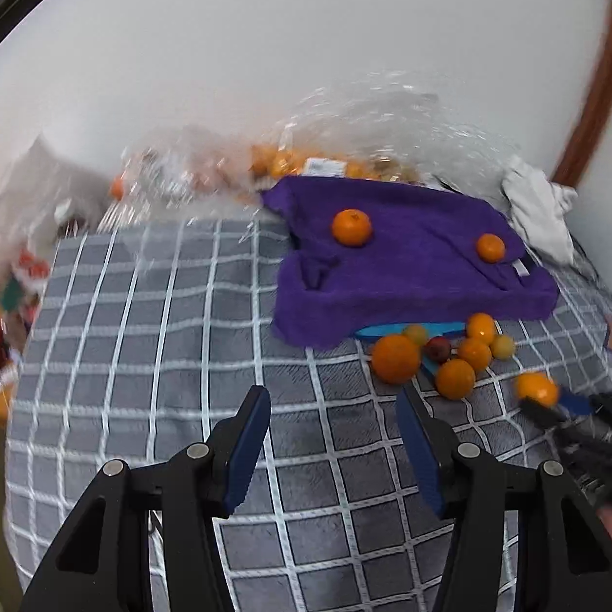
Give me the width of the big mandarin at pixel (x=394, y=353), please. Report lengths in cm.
3.9 centimetres

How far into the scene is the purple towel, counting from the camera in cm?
32.4 centimetres

